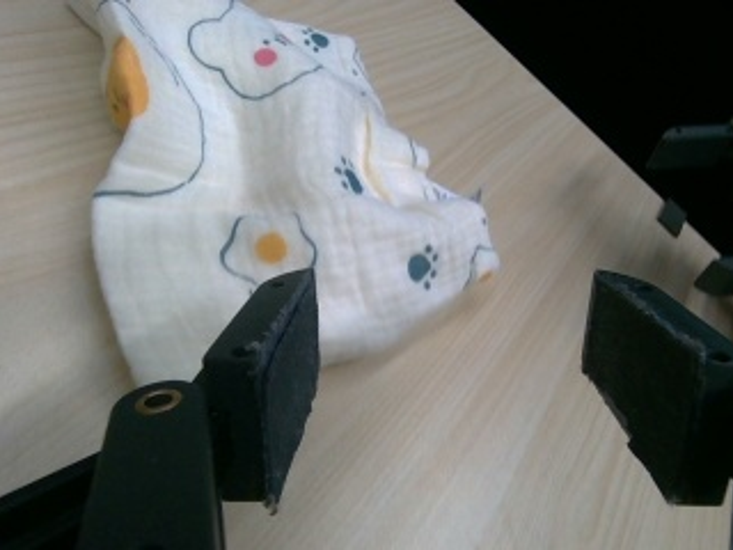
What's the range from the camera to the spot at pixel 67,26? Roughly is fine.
21 centimeters
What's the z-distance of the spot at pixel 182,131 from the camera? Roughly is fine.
17 centimeters
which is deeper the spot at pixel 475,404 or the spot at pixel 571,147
the spot at pixel 571,147
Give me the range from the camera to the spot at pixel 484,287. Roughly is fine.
23 centimeters
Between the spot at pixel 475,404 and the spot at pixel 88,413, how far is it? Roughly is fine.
13 centimeters
